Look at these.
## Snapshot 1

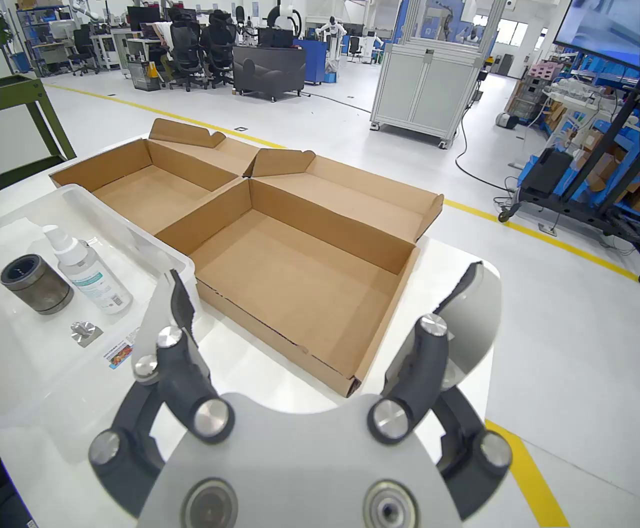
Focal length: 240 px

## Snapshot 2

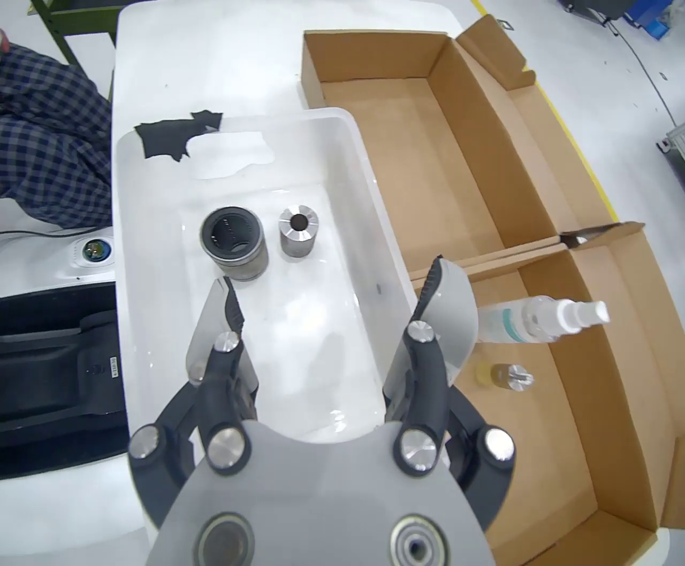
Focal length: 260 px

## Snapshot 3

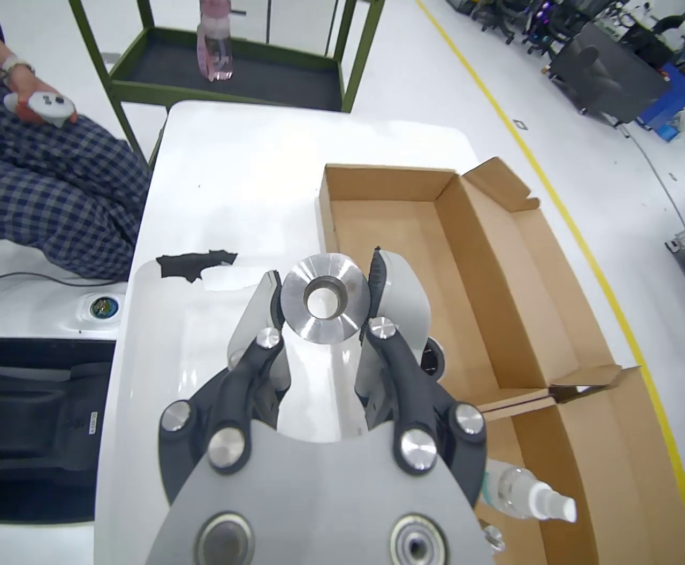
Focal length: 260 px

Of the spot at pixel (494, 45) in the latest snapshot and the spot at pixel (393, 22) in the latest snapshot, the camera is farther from the spot at pixel (494, 45) in the latest snapshot.
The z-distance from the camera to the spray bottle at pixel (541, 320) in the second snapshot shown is 0.19 m.
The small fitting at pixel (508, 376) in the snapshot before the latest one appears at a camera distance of 0.24 m.
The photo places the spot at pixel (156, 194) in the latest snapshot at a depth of 0.35 m.
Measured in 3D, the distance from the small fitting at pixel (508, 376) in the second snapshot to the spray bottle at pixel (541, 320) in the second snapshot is 0.08 m.
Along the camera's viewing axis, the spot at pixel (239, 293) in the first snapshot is 0.35 m out.
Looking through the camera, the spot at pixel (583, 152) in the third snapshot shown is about 1.90 m away.
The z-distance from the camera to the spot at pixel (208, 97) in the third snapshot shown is 0.64 m.
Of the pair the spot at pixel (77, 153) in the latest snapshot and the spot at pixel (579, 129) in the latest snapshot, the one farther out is the spot at pixel (579, 129) in the latest snapshot.
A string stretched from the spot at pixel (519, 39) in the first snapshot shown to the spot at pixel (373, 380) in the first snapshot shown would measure 7.34 m.
